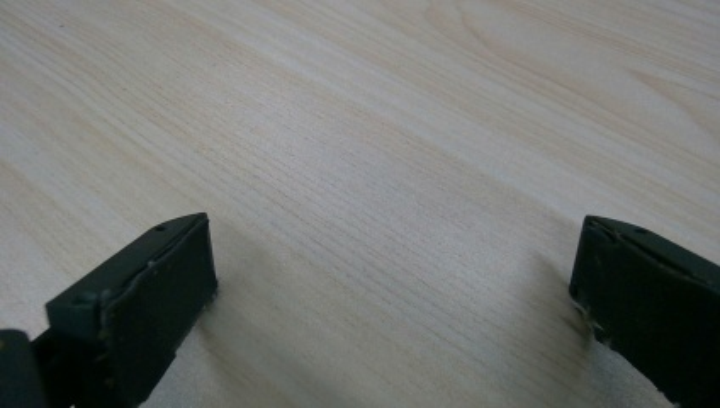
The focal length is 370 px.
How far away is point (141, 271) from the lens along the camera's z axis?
62 millimetres

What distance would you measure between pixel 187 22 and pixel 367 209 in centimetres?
10.8

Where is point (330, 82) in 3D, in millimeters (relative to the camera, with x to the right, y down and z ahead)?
(-11, -44, 134)

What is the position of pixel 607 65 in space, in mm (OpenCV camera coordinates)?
(93, -52, 137)

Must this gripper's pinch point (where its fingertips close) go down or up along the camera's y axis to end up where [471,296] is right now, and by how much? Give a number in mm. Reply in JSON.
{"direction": "down", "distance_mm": 19}

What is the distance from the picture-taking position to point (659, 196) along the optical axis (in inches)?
4.50

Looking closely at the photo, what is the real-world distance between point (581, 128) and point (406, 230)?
72 mm

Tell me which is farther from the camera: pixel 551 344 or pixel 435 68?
pixel 435 68

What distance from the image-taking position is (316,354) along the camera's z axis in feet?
0.313

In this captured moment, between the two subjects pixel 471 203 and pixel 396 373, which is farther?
pixel 471 203

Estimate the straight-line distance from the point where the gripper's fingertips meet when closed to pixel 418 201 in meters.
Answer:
0.012

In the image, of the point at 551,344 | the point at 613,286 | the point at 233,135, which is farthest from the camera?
the point at 233,135

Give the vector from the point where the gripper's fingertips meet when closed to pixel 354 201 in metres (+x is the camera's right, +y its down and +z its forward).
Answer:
(-0.010, -0.007, 0.001)

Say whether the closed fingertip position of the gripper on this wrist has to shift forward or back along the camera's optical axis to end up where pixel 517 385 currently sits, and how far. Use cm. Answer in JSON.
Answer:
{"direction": "back", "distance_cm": 2.0}

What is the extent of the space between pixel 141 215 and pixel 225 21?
0.278 feet

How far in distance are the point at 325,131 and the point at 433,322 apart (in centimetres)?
6.9

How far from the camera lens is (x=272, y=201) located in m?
0.114

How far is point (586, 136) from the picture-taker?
0.405 ft

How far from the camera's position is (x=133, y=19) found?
147mm

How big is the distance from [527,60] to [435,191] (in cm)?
6.8

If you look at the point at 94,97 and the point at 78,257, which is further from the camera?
the point at 94,97

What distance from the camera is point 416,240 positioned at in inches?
4.27

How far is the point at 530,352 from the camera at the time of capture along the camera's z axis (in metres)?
0.095

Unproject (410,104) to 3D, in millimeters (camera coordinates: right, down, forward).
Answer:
(18, -35, 129)

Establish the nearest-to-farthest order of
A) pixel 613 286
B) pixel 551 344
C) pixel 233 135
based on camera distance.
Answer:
1. pixel 613 286
2. pixel 551 344
3. pixel 233 135

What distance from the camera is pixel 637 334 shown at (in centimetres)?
6.9

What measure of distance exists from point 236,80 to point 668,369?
142 mm
